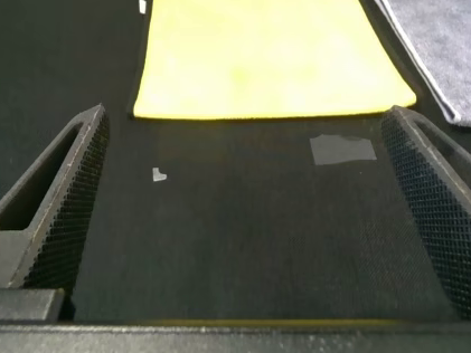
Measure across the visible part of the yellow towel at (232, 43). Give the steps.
True size ≈ 28.1 cm
Opposite edges: (148, 43), (379, 43)
Size in the image = 379 - 148 = 231 px
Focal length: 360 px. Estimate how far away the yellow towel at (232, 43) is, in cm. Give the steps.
Distance = focal length · true size / size in the image = 360 · 28.1 / 231 = 43.8 cm
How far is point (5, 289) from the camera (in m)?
0.063
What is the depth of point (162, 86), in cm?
39.4
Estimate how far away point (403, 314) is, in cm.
25.5
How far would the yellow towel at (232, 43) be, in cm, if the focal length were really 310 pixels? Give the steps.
Distance = focal length · true size / size in the image = 310 · 28.1 / 231 = 37.7 cm
